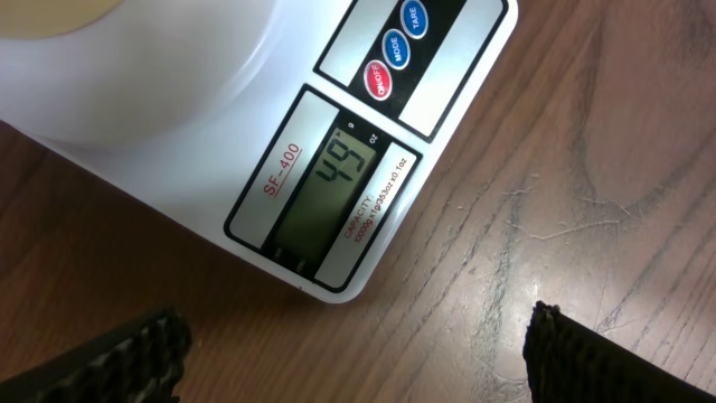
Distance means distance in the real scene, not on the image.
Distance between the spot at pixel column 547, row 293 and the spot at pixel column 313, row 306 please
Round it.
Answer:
11 centimeters.
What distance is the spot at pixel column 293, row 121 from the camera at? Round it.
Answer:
14 centimeters.
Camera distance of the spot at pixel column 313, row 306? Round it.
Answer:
17 centimeters.
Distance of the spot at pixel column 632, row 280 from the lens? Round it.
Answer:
17 centimeters.
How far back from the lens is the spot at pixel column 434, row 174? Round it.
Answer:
17 centimeters.
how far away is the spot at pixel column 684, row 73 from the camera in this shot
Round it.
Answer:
17 centimeters.
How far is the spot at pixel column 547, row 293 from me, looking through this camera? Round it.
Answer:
17 centimeters.
